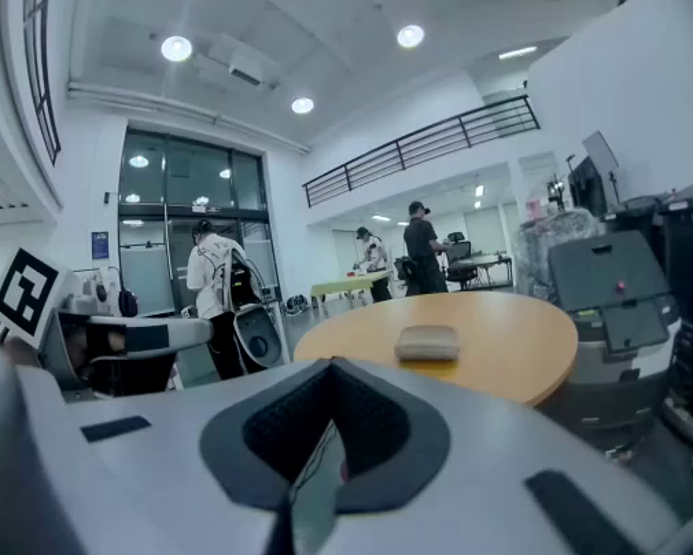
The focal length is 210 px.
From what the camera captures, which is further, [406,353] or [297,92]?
[297,92]

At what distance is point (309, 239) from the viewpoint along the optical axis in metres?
6.043

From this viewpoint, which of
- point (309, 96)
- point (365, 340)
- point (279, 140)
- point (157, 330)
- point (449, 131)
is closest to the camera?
point (157, 330)

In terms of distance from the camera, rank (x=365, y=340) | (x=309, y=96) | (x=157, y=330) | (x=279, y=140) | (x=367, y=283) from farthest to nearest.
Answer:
(x=279, y=140) → (x=309, y=96) → (x=367, y=283) → (x=365, y=340) → (x=157, y=330)

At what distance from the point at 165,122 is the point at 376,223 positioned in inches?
261.39

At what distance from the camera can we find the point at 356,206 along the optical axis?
5.098 metres

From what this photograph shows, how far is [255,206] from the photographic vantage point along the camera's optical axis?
16.766 ft

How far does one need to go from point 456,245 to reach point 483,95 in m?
3.844

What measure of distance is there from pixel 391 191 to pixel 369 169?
2.927ft

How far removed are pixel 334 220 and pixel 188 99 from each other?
493.5 cm

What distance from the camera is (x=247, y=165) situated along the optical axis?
490.1 centimetres

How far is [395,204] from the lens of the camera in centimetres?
516.3

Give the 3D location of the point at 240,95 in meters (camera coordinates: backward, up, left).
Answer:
(-3.541, 4.359, 2.499)

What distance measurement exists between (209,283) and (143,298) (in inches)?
125.45

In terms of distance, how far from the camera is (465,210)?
20.800ft

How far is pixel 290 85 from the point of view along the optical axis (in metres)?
3.674

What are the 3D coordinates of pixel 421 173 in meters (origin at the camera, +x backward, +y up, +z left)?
(-3.949, 2.152, -1.619)

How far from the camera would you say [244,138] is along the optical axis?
434.6 cm

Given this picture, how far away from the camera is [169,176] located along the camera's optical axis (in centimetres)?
327.1

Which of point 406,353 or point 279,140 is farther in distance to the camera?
point 279,140

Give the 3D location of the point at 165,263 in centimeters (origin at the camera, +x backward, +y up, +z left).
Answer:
(-320.3, 22.0, 351.6)

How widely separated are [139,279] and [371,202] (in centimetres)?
522.5
